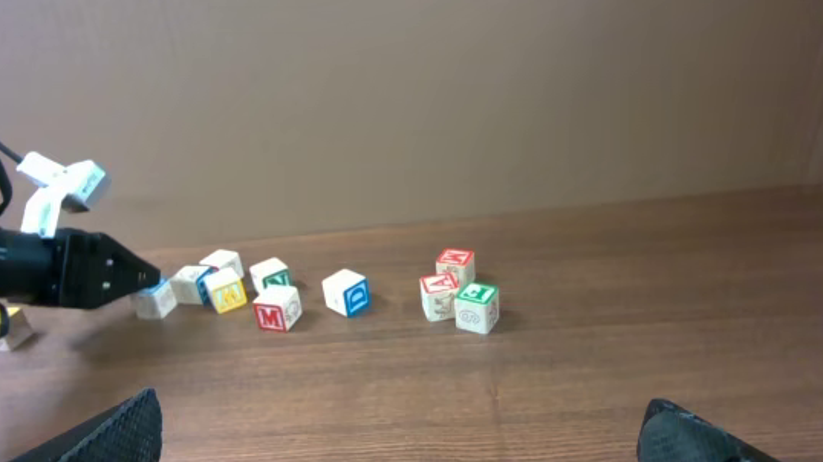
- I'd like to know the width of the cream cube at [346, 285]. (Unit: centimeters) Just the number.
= 4.1
